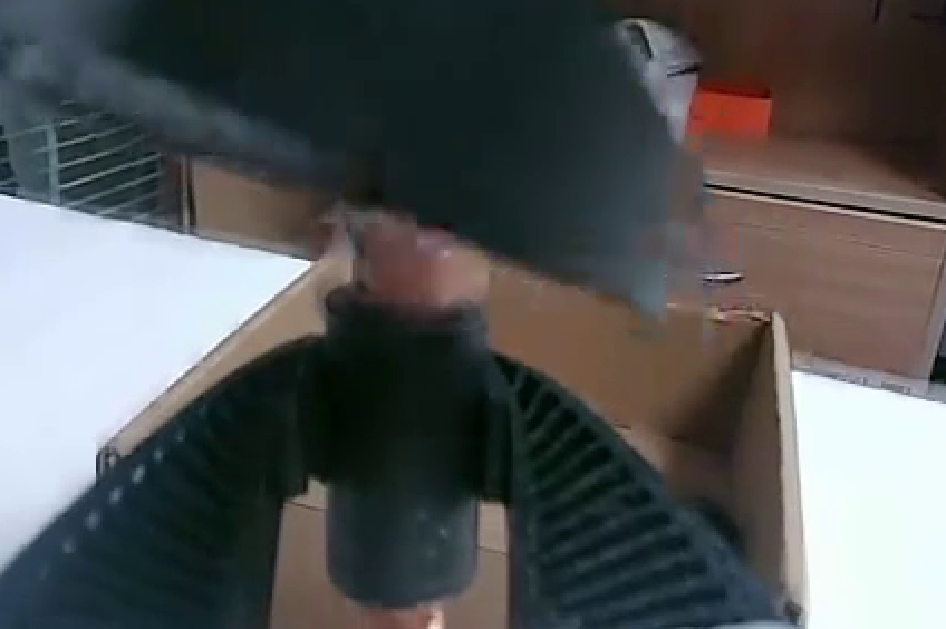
<question>Before I do anything, I need to know how wide the small black hollow cylinder is. In centimetres, please. Digits only.</question>
<answer>2.0</answer>
<question>distance from camera to the box at 692,384? In centimetres, please. Digits only.</question>
<answer>31.4</answer>
